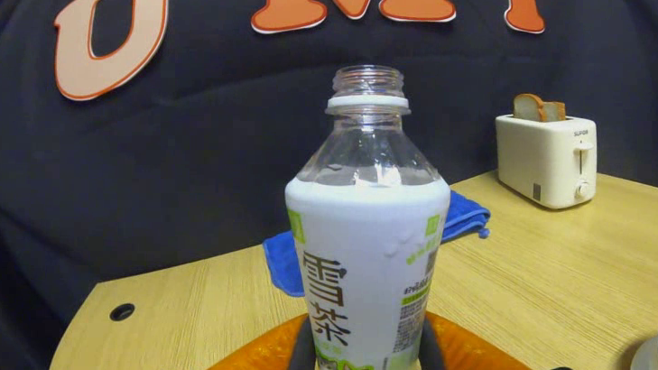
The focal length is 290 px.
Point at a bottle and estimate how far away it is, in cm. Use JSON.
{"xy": [368, 193], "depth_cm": 7.3}
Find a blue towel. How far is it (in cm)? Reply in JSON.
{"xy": [468, 216], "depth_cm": 38.5}
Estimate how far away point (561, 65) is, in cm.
51.1
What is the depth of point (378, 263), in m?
0.076
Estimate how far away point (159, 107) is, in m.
0.322
